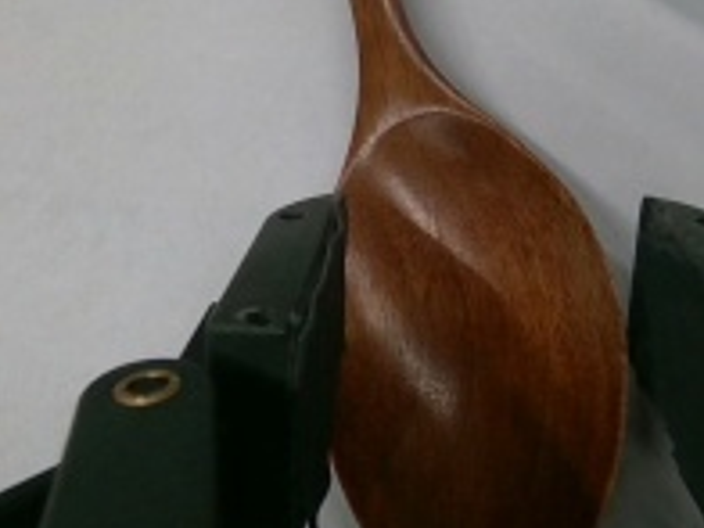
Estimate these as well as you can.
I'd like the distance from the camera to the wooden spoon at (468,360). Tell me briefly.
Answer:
Roughly 3.5 inches.
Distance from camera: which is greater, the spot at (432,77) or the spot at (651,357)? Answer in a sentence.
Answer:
That would be the spot at (432,77).
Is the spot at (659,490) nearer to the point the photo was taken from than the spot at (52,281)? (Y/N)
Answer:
Y.
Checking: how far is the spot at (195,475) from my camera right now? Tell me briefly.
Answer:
Somewhere near 2.3 inches.
